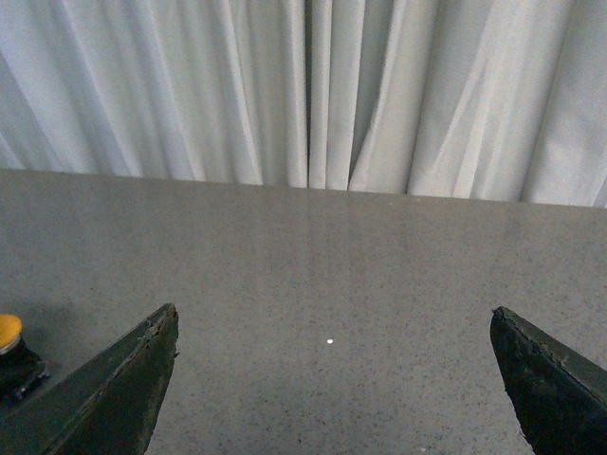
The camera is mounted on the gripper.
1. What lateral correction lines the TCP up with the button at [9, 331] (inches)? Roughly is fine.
Left: 11 in
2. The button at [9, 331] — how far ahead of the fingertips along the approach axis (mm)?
164 mm
